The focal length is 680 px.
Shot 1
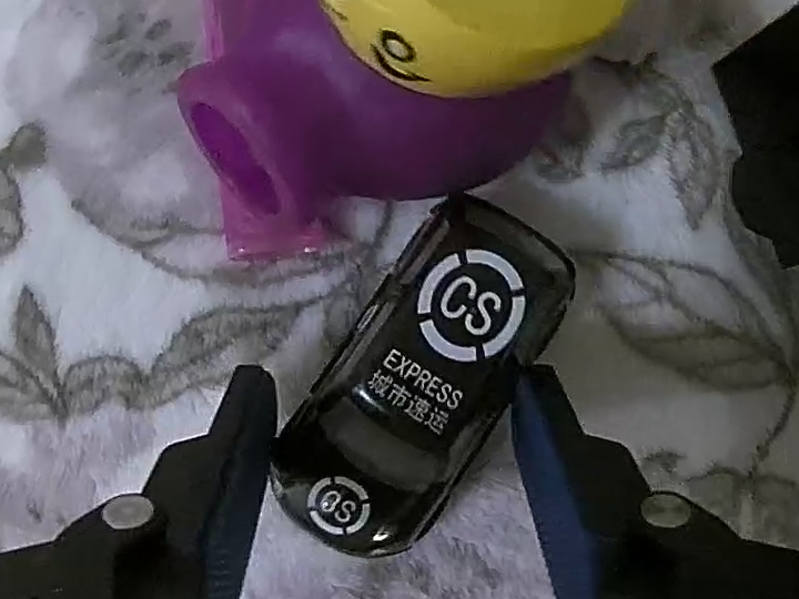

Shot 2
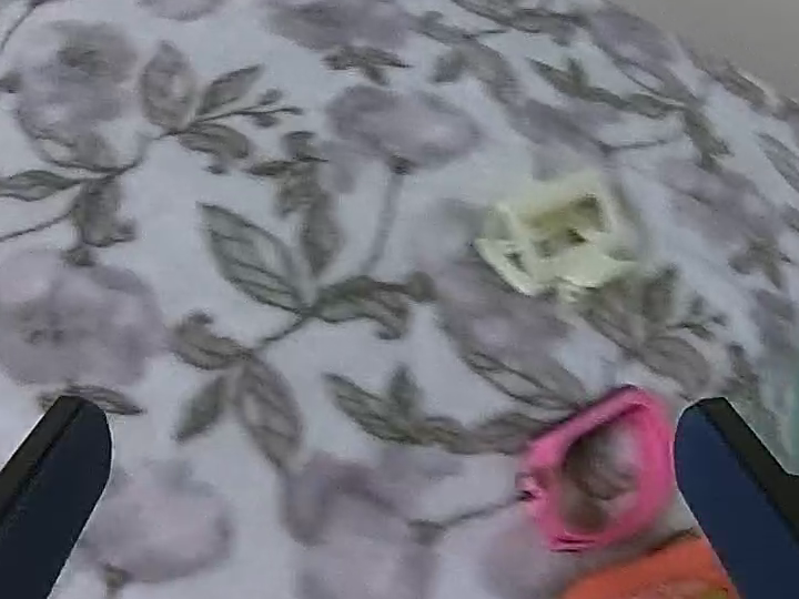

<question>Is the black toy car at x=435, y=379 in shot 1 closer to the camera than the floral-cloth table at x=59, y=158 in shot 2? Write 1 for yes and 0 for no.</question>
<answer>1</answer>
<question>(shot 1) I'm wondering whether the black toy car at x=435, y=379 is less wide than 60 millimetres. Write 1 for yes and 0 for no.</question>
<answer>1</answer>
